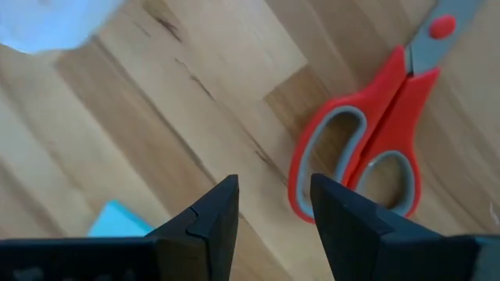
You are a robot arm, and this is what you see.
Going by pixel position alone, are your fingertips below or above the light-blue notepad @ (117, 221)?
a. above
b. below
a
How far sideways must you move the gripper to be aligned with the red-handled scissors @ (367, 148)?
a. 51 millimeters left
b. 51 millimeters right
b
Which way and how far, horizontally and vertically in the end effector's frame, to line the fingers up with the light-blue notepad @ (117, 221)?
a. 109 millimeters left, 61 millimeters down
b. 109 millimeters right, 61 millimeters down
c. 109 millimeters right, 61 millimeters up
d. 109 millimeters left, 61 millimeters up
a
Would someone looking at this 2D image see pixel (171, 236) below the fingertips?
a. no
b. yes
b
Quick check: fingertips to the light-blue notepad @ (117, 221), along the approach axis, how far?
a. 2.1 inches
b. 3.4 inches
a
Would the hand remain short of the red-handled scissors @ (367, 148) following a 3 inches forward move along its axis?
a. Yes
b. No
b
